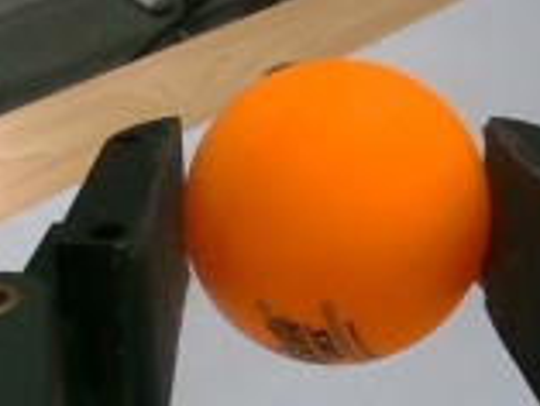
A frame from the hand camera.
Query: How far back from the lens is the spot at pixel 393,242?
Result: 8 centimetres
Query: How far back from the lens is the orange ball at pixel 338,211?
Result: 8 centimetres
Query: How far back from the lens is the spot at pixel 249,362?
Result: 32 centimetres
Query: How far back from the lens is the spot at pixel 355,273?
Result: 8 centimetres
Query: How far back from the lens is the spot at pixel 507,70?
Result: 51 centimetres
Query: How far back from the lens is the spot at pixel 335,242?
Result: 8 centimetres
